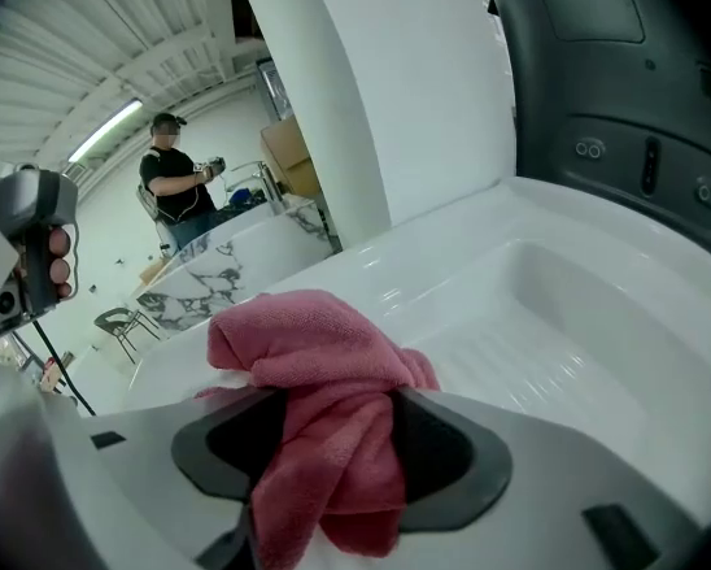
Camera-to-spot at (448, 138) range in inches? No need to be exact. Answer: 7 inches
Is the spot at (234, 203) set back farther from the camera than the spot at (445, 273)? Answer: yes
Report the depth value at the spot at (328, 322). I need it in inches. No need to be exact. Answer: 4 inches
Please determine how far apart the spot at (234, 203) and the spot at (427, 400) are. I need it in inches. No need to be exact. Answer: 54 inches
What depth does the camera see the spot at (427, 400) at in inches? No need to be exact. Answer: 3 inches
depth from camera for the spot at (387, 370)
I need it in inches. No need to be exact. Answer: 4 inches
